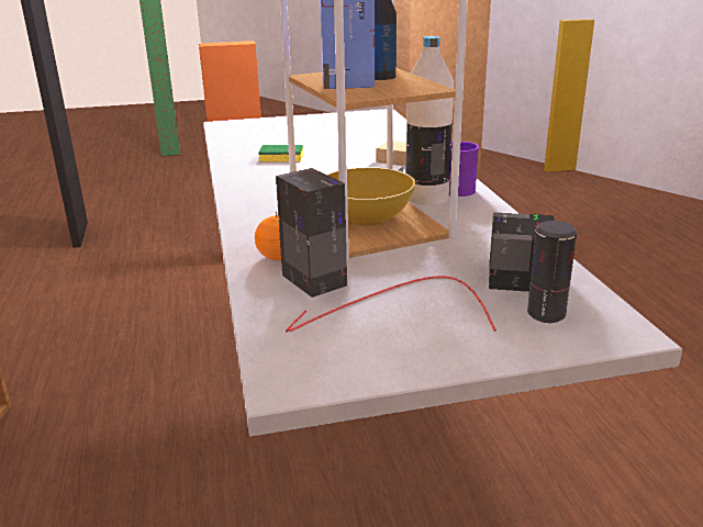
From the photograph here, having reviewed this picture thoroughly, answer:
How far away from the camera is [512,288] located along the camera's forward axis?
104.0 cm

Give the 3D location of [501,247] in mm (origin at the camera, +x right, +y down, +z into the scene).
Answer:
(219, -23, 1015)

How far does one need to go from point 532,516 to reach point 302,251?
0.954 meters

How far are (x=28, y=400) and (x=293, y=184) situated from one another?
143.2 centimetres

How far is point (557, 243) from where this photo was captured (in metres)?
0.899

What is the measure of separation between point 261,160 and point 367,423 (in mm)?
768

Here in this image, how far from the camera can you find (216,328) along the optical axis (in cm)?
236.1

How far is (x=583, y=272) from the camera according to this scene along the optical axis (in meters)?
1.091

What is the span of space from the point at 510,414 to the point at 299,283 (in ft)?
3.532

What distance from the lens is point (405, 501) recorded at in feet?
5.373

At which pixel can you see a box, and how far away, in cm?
(312, 231), 99.1 cm

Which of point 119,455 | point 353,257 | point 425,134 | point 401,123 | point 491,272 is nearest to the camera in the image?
point 491,272

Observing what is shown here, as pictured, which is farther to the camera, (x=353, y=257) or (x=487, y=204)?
(x=487, y=204)

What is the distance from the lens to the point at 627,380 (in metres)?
2.049

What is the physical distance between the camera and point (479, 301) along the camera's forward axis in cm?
100.9

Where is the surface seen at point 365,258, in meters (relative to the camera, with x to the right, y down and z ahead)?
(0.023, -0.008, 1.153)

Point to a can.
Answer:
(551, 270)

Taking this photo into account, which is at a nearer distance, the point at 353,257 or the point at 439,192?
the point at 353,257

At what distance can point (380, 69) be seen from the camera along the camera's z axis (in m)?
1.192
